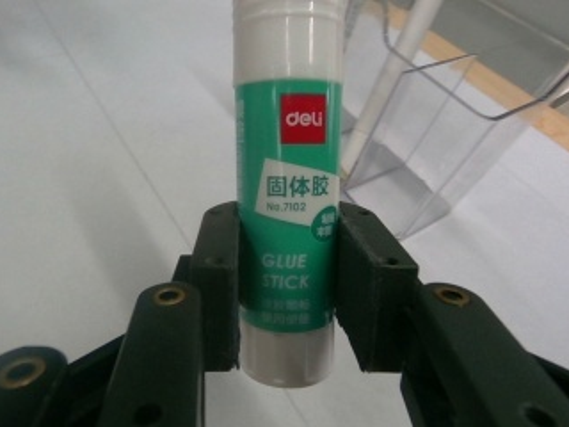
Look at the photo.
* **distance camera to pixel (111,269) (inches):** 6.7
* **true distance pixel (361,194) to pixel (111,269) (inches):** 5.5
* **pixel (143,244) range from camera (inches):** 7.2
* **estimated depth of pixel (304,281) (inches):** 3.5
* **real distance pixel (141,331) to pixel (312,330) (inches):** 1.7
